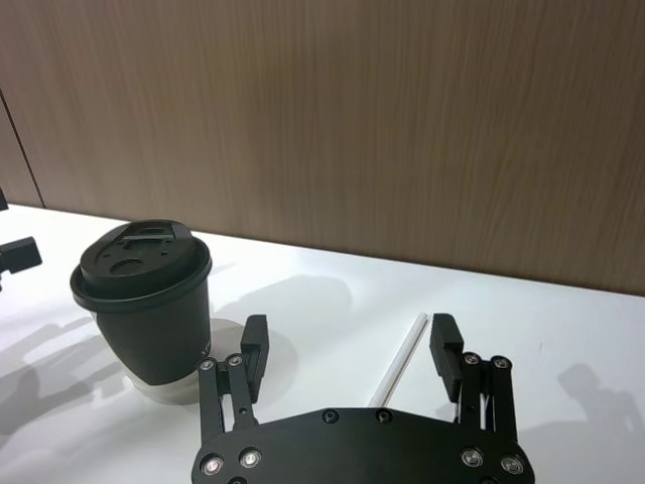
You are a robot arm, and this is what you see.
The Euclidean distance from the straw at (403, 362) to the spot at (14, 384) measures 299 mm.
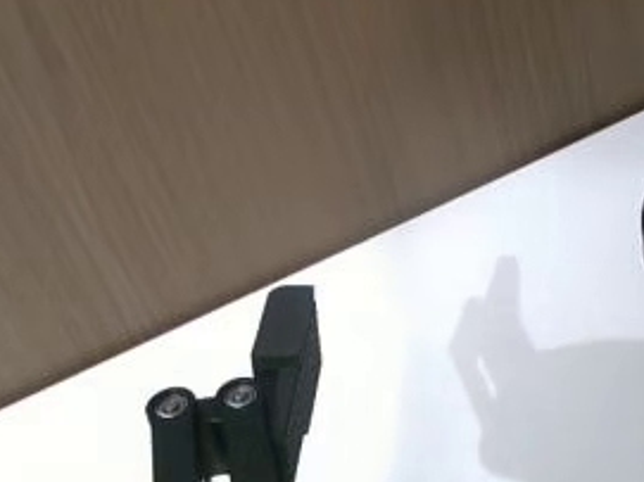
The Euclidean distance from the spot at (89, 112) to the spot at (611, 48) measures 228 mm.
